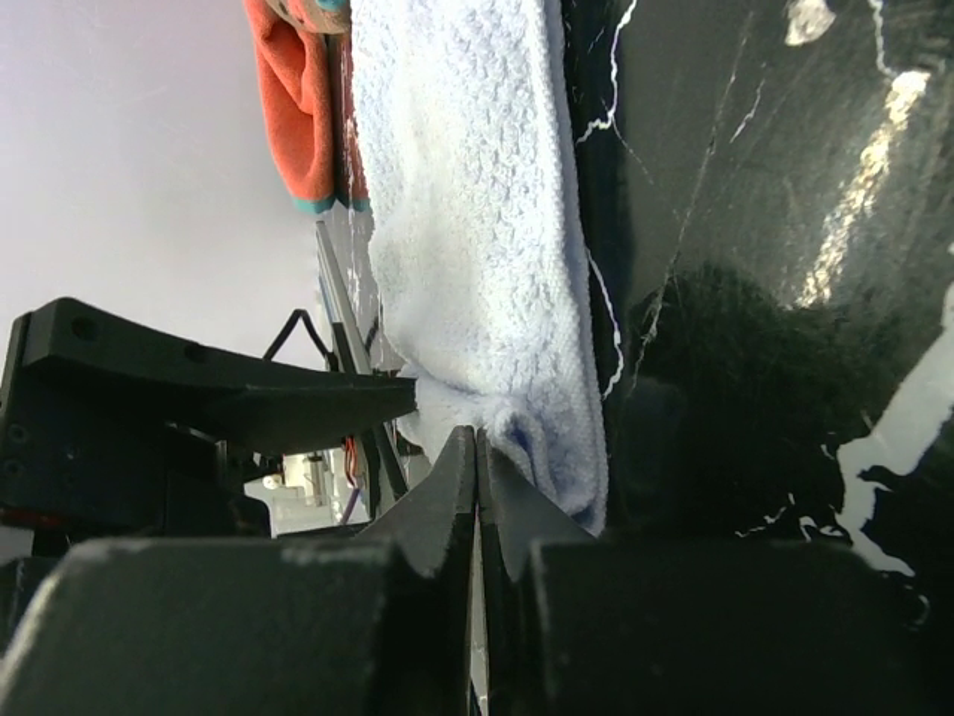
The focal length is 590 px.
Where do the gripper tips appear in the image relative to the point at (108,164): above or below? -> below
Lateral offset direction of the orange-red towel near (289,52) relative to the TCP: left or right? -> left
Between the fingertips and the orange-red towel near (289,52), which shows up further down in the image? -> the fingertips
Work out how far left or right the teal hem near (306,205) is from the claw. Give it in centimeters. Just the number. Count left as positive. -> 14.8
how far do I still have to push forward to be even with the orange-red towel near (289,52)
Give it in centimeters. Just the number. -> 41.3
